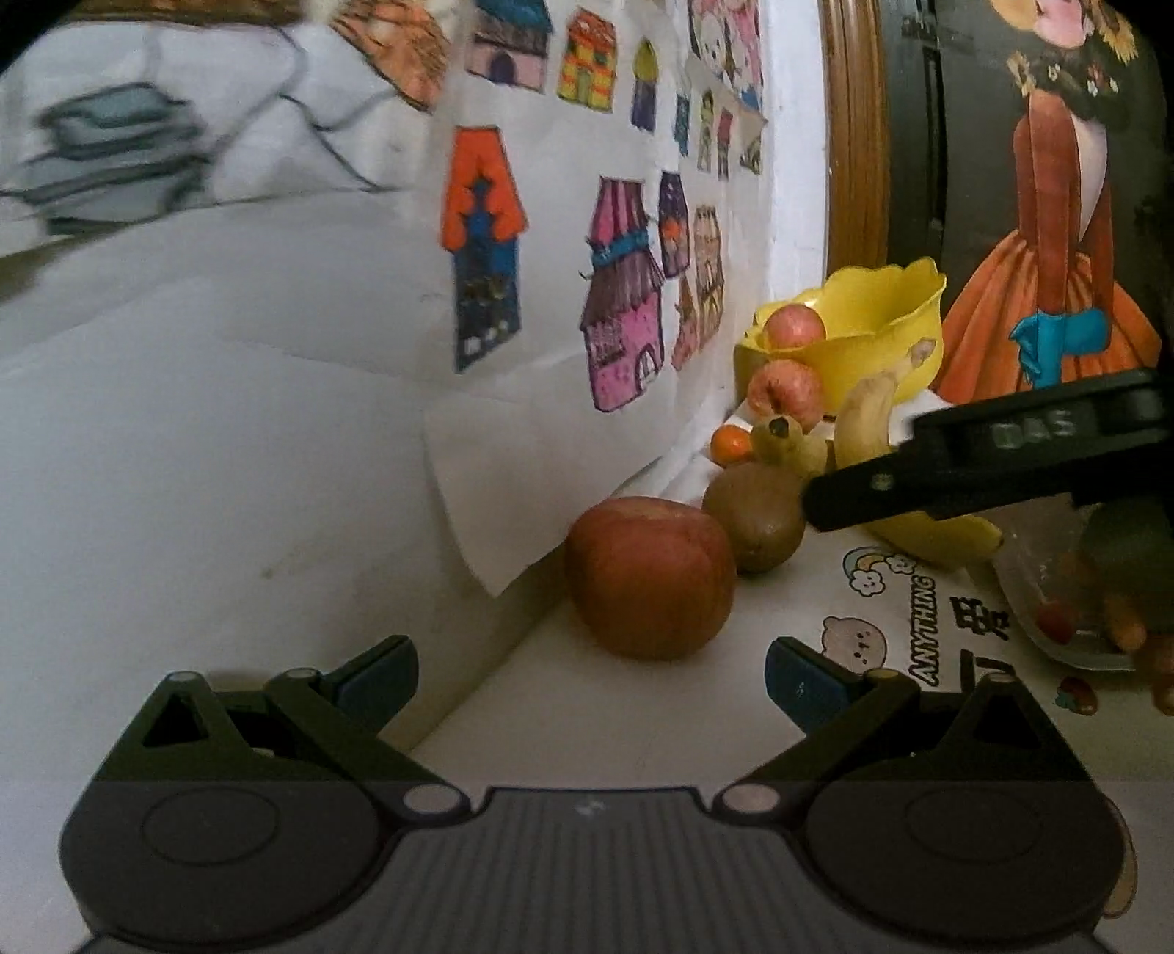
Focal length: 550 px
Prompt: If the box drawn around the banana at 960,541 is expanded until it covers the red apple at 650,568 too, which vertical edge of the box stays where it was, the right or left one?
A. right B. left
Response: A.

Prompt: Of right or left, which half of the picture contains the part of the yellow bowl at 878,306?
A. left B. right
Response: B.

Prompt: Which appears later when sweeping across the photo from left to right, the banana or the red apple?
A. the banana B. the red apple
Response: A.

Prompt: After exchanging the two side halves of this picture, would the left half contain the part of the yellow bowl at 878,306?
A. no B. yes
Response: B.

